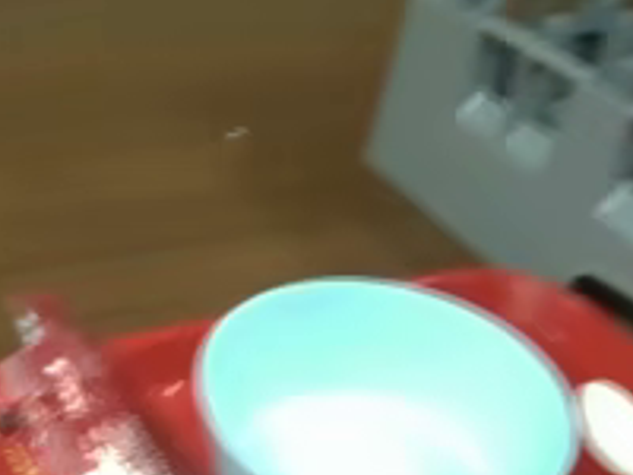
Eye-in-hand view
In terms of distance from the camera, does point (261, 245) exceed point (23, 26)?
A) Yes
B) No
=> B
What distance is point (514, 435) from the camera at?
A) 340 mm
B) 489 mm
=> A
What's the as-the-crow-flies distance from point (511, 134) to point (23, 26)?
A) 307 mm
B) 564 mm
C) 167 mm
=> A
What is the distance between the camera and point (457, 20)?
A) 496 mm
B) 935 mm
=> A
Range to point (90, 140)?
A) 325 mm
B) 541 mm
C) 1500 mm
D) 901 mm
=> B
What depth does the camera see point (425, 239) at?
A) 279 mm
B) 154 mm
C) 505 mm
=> C
